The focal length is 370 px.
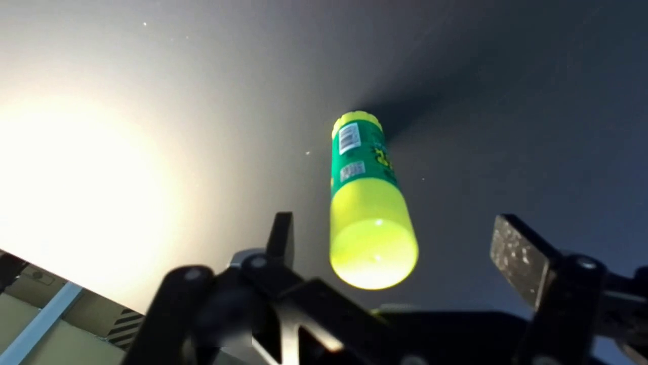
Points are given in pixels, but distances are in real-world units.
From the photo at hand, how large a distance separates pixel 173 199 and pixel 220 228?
0.121 feet

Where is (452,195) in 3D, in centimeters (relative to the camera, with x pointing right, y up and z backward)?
(8.4, -0.7, -24.8)

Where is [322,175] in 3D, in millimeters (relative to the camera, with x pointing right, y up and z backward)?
(-2, 6, -242)

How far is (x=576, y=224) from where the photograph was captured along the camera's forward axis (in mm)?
258

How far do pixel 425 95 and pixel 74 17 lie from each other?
7.76 inches

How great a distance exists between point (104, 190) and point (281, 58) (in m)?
0.151

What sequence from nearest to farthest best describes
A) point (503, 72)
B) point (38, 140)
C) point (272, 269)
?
1. point (272, 269)
2. point (503, 72)
3. point (38, 140)

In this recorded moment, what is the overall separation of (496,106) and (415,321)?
0.553 feet

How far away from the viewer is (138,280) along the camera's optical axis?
288mm

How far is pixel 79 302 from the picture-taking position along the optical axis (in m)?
1.205

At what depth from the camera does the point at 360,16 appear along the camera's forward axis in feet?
0.645

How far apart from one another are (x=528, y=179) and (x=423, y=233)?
3.00 inches

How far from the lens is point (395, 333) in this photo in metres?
0.077

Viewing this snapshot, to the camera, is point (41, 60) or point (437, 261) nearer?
point (41, 60)

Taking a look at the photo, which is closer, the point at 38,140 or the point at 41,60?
the point at 41,60

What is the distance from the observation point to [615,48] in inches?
7.96

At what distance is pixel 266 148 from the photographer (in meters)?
0.234

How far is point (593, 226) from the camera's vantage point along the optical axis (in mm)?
258

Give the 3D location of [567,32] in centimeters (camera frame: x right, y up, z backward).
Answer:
(12.9, 8.1, -19.9)

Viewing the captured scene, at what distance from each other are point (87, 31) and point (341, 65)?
0.457 ft

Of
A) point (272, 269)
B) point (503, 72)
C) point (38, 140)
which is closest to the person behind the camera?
point (272, 269)

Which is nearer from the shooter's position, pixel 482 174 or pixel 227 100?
pixel 227 100

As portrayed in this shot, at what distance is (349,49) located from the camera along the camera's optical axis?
204mm
